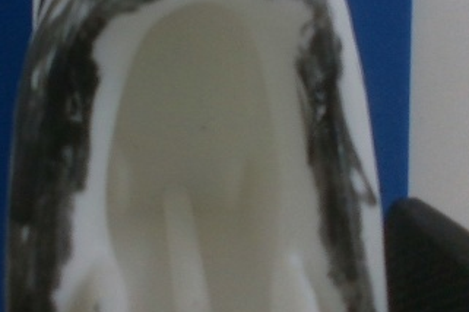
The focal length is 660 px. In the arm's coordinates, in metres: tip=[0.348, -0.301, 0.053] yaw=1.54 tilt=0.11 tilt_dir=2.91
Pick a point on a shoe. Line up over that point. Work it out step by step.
Shoe: pixel (193, 181)
Where the gripper would land: (176, 185)
Offset right in the picture ≈ 0.000 m
Offset up in the picture ≈ 0.026 m
Picture right, in the arm's axes = (cos(yaw), sin(yaw)) = (cos(1.54), sin(1.54)) = (0.031, 1.000)
Picture up, in the arm's axes = (-sin(yaw), cos(yaw)) = (-1.000, 0.031)
Move = offset right × picture right + offset up × picture up = 0.000 × (0.031, 1.000) + 0.026 × (-1.000, 0.031) = (-0.026, 0.001) m
Goal = tip + move = (0.348, -0.301) + (-0.026, 0.001) = (0.322, -0.300) m
Length of the move = √((-0.026)² + 0.001²) = 0.026 m
Already lined up (within 0.02 m)? 0.026 ≥ 0.02, so no
